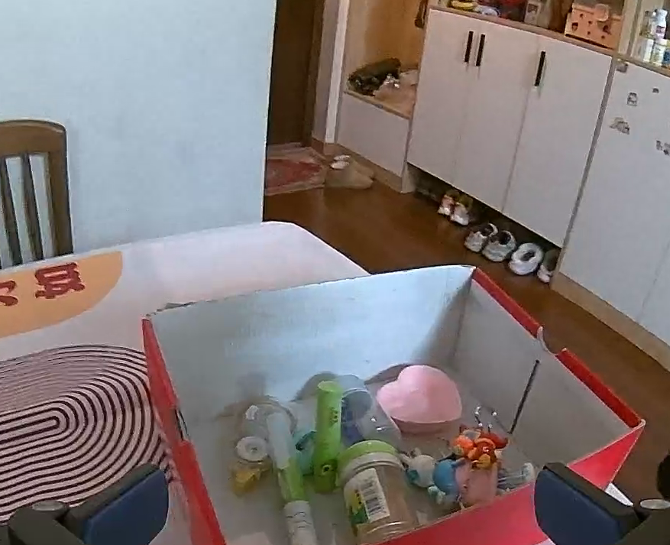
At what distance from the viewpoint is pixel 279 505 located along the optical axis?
376 millimetres

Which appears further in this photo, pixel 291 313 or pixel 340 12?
pixel 340 12

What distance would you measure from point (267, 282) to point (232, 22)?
889 millimetres

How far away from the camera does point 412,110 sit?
2760 mm

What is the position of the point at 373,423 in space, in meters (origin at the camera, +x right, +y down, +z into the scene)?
(0.028, 0.111, 0.410)

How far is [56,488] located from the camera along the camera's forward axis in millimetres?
364

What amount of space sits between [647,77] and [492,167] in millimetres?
834

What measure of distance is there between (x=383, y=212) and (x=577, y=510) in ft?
8.73

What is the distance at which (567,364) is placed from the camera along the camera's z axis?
0.39m

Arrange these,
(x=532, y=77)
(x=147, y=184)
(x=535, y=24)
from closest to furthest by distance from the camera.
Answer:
1. (x=147, y=184)
2. (x=532, y=77)
3. (x=535, y=24)

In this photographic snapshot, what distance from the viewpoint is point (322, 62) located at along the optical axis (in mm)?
3129

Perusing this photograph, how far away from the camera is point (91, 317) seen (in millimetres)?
549

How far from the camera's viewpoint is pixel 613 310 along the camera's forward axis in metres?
1.98

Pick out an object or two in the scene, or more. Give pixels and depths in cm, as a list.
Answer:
- green tube [326,427]: 37.7 cm
- green lid [370,449]: 37.7 cm
- pink heart-shaped dish [422,398]: 45.8 cm
- white-and-green pen [292,488]: 36.0 cm

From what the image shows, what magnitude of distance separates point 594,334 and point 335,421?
186.1 cm

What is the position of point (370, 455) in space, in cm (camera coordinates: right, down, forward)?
(2.4, 12.3, 37.0)

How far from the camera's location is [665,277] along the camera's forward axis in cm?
176.4

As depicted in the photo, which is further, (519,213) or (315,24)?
(315,24)
